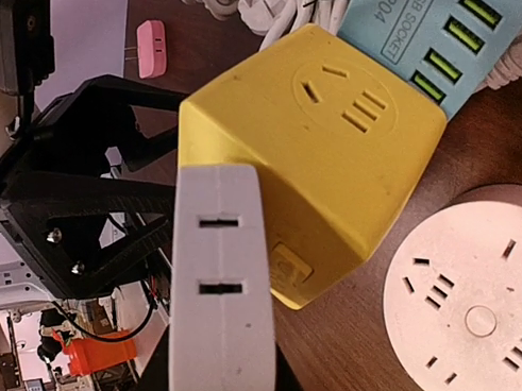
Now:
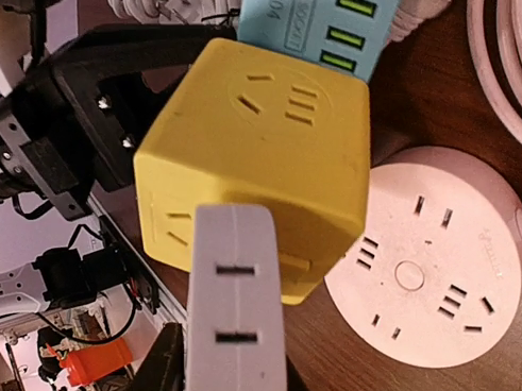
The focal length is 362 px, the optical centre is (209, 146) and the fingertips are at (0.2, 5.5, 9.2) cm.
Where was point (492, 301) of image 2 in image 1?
out of view
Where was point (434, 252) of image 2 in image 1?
[514, 300]
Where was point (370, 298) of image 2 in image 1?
[431, 338]
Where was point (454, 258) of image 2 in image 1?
out of view
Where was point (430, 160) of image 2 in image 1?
out of view
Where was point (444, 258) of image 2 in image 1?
out of view
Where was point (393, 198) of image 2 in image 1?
[482, 237]
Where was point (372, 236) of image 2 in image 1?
[449, 274]
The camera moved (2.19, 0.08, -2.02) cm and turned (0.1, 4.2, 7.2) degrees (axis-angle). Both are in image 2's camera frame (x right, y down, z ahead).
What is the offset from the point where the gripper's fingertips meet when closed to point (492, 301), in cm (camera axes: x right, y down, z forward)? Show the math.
Match in image 1: out of view, so can't triangulate
Depth ~ 9.7 cm
Right of the camera ~ 10.6 cm
Down from the camera ~ 5.8 cm
Offset = (right, down, depth) - fingertips = (10.6, 5.8, 9.7) - (0.2, 5.5, 9.2) = (10.4, 0.3, 0.5) cm
Between the fingers? no
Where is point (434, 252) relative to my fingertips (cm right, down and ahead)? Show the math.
Match in image 1: (514, 300)
Lens distortion: too large to triangulate
Depth ~ 11.8 cm
Right of the camera ~ 8.8 cm
Down from the camera ~ 4.1 cm
Offset = (right, down, depth) - fingertips = (8.8, 4.1, 11.8) - (0.2, 5.5, 9.2) = (8.6, -1.4, 2.6) cm
Between the fingers? no
